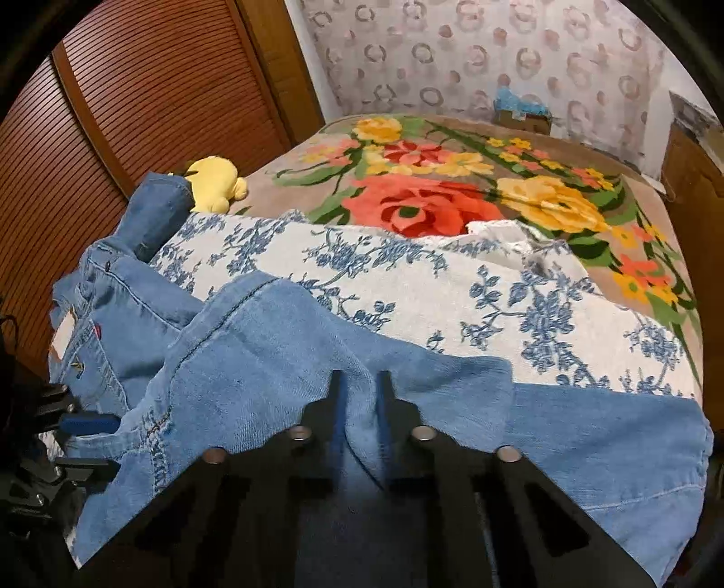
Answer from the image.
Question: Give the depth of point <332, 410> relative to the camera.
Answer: The camera is 8.9 centimeters from point <332, 410>.

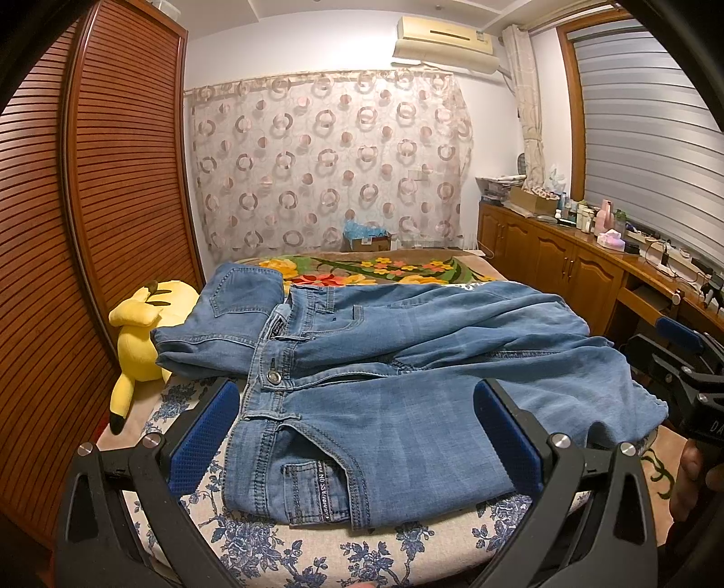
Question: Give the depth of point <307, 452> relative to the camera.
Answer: The camera is 22.6 centimeters from point <307, 452>.

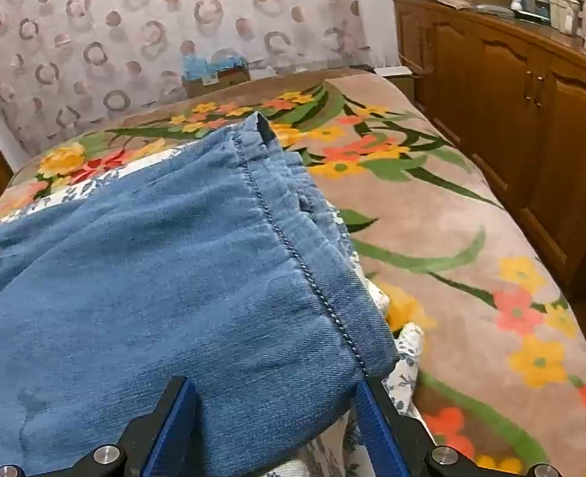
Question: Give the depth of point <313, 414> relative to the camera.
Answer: The camera is 11.1 centimeters from point <313, 414>.

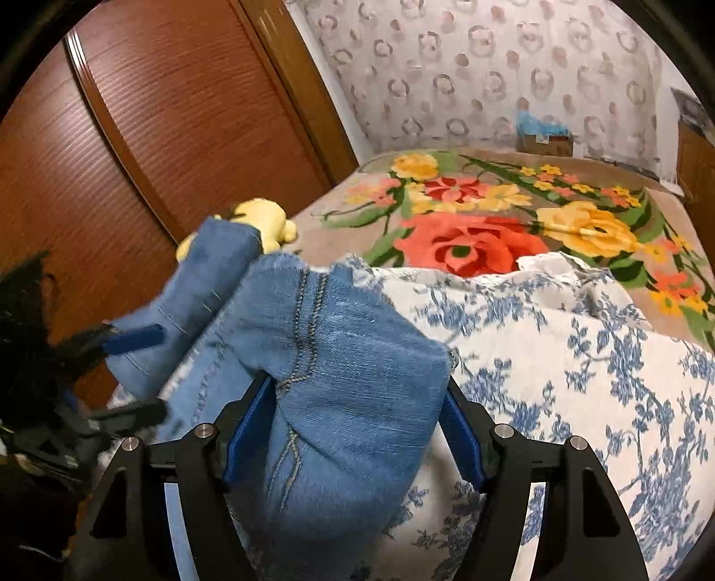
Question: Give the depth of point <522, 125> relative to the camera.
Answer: The camera is 113.4 centimeters from point <522, 125>.

